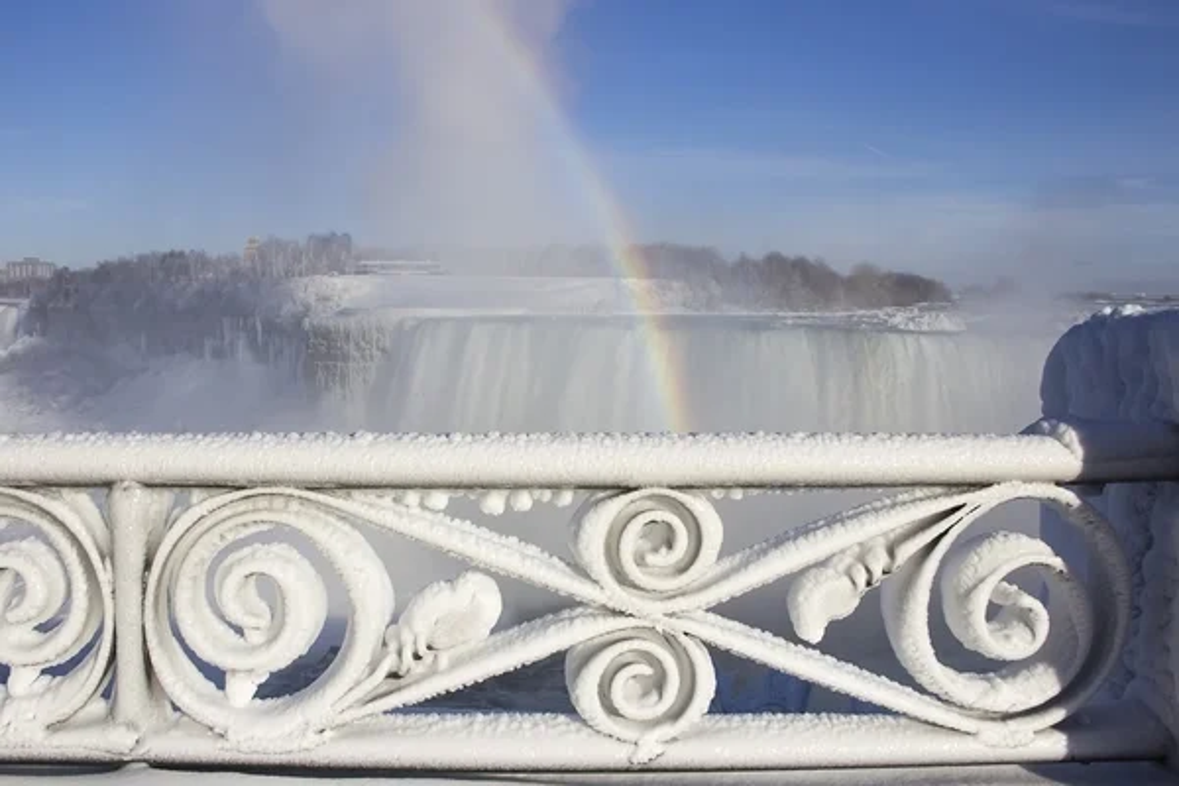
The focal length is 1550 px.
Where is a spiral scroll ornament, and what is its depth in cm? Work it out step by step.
Position in the image: (260, 617)
Edge pixels: (238, 741), (283, 490)
Size in pixels = √((283 − 238)² + (741 − 490)²) = 255 px
Real size ≈ 33.8 cm
Distance from the camera = focal length × real size ÷ size in pixels = 1550 × 33.8 ÷ 255 = 205.5 cm
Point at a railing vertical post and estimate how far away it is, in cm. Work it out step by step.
Position in the image: (128, 596)
Edge pixels: (130, 726), (136, 484)
Size in pixels = √((136 − 130)² + (726 − 484)²) = 242 px
Real size ≈ 32.3 cm
Distance from the camera = focal length × real size ÷ size in pixels = 1550 × 32.3 ÷ 242 = 206.9 cm
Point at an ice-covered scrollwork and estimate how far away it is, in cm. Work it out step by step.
Position in the image: (617, 610)
Edge pixels: (146, 610), (1121, 610)
Size in pixels = 1121 − 146 = 975 px
Real size ≈ 129.6 cm
Distance from the camera = focal length × real size ÷ size in pixels = 1550 × 129.6 ÷ 975 = 206.0 cm
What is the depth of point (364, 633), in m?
2.068
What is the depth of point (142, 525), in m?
2.064
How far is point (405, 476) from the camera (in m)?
2.020
